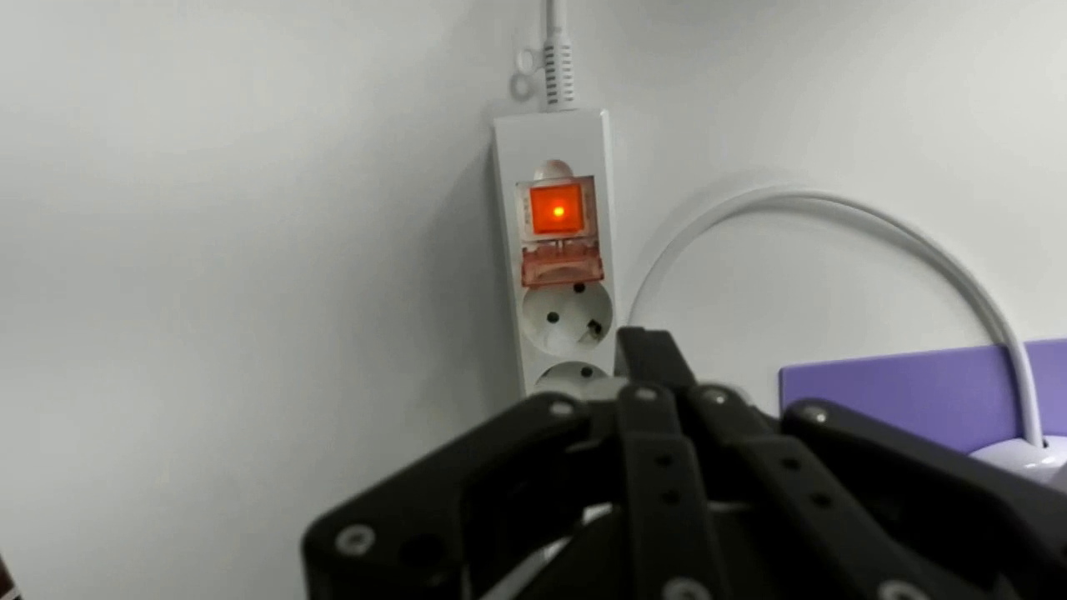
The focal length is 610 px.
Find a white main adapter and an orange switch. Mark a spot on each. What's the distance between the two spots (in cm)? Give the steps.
White main adapter: at (553, 144), depth ≈ 26.6 cm
Orange switch: at (557, 215), depth ≈ 27.5 cm
Gap across the image ≈ 3.0 cm
Depth gap = 27.5 - 26.6 = 0.9 cm
Total distance = √(gap across the image² + depth gap²) = √(3.0² + 0.9²) = 3.1 cm
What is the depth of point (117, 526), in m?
0.364
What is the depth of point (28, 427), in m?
0.346
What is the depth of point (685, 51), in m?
0.285
